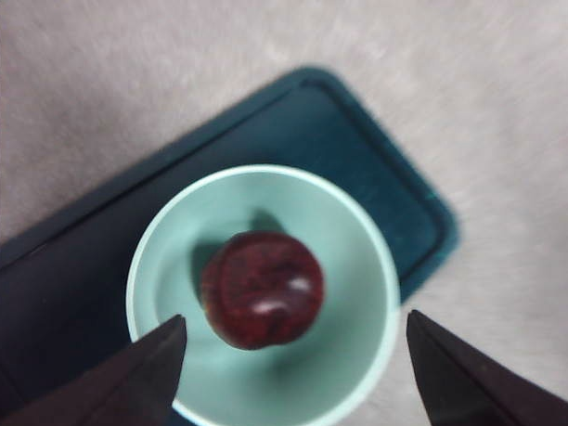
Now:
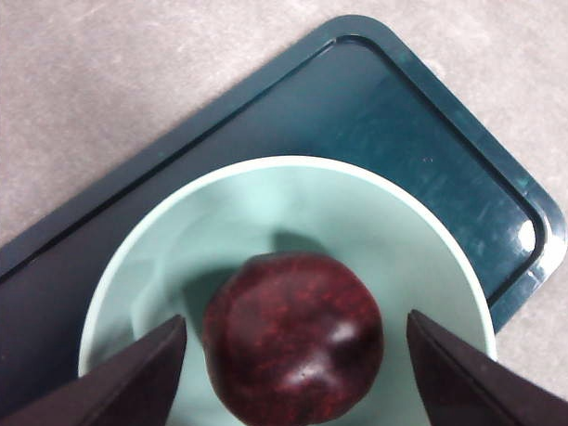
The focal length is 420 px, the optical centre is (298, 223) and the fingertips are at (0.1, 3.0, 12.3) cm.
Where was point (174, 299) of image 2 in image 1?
[179, 261]
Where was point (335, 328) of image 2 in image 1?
[293, 276]
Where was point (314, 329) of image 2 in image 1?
[279, 276]
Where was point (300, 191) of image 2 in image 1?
[273, 189]
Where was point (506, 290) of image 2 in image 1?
[415, 271]
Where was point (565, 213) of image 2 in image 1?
[462, 219]
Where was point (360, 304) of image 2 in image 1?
[310, 264]
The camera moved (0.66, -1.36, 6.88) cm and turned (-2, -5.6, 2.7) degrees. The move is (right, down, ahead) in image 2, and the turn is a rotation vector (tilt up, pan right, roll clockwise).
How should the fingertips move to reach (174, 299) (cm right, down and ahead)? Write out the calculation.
Same point in image 1: (179, 261)
Lens distortion: small
Without the rotation = (179, 261) rotated by (2, 5.6, -2.7) degrees = (224, 250)
Disparity in x = 224 - 174 = 50 px
Pixels from centre = 224 - 298 = -74 px
Depth = (focal length × move right - pixels from centre × move ahead) / disparity = (420 × 0.66 - (-74) × 6.88) / 50 = (277.2 - (-509.12)) / 50 = 786.32 / 50 = 15.7 cm
Right of the camera = (x - centre x) × depth / focal length = (174 - 298) × 15.7 / 420 = -4.6 cm
Down from the camera = (y - centre y) × depth / focal length = (299 - 223) × 15.7 / 420 = 2.8 cm
From the fingertips = (right, down, depth) - fingertips = (-4.6, 2.8, 15.7) - (0.1, 3.0, 12.3) = (-4.7, -0.2, 3.4) cm
If I closed now, would that point be between the fingertips? no
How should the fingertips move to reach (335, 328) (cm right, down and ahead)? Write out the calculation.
Same point in image 1: (293, 276)
Lens distortion: small
Without the rotation = (293, 276) rotated by (2, 5.6, -2.7) degrees = (336, 261)
Disparity in y = 261 - 328 = -67 px
Pixels from centre = 261 - 223 = 38 px
Depth = (focal length × move down - pixels from centre × move ahead) / disparity = (420 × (-1.36) - 38 × 6.88) / (-67) = (-571.2 - 261.44) / (-67) = -832.64 / (-67) = 12.4 cm
Right of the camera = (x - centre x) × depth / focal length = (335 - 298) × 12.4 / 420 = 1.1 cm
Down from the camera = (y - centre y) × depth / focal length = (328 - 223) × 12.4 / 420 = 3.1 cm
From the fingertips = (right, down, depth) - fingertips = (1.1, 3.1, 12.4) - (0.1, 3.0, 12.3) = (1.0, 0.1, 0.1) cm
If I closed now, would that point be between the fingertips? yes
